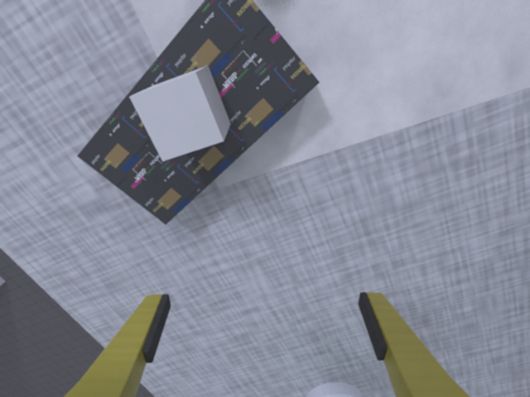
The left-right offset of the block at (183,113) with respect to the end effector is 5.0 centimeters to the left.
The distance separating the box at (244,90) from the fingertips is 16.6 centimeters.
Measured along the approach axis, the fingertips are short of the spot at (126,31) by 20.3 centimeters.
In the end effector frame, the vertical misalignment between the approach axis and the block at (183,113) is 4.1 centimeters up.
